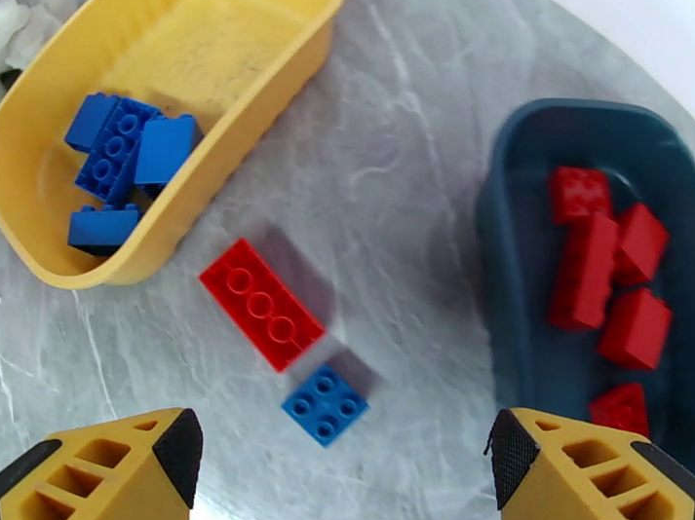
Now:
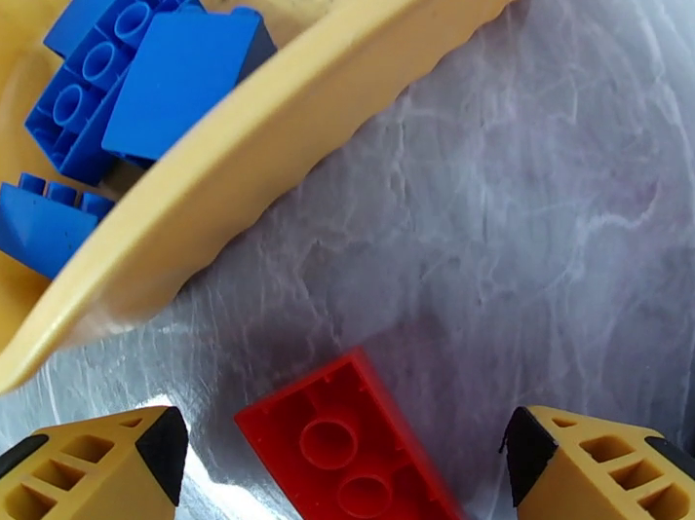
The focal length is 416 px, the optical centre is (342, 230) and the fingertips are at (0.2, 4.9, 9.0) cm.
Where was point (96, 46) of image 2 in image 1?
[110, 138]
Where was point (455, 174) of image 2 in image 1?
[284, 167]
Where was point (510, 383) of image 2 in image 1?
[328, 256]
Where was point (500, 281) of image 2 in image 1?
[312, 209]
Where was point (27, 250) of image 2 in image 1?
[97, 239]
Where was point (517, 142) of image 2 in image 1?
[312, 146]
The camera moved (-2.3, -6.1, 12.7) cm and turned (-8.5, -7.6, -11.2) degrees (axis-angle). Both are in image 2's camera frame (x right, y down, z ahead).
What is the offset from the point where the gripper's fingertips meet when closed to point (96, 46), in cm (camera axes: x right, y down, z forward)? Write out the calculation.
In image 1: (110, 138)
Lens distortion: too large to triangulate
Depth by eye ≈ 10.2 cm
Right of the camera ≈ -7.8 cm
Down from the camera ≈ -5.8 cm
From the fingertips = (right, down, depth) - fingertips = (-7.8, -5.8, 10.2) - (0.2, 4.9, 9.0) = (-8.0, -10.7, 1.2) cm
Between the fingers? no
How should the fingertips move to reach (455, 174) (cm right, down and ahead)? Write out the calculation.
In image 1: (284, 167)
Lens distortion: too large to triangulate
Depth by eye ≈ 11.0 cm
Right of the camera = (x - centre x) * depth / focal length = (455 - 342) * 11.0 / 416 = 3.0 cm
Down from the camera = (y - centre y) * depth / focal length = (174 - 230) * 11.0 / 416 = -1.5 cm
From the fingertips = (right, down, depth) - fingertips = (3.0, -1.5, 11.0) - (0.2, 4.9, 9.0) = (2.8, -6.4, 2.0) cm
Between the fingers? no
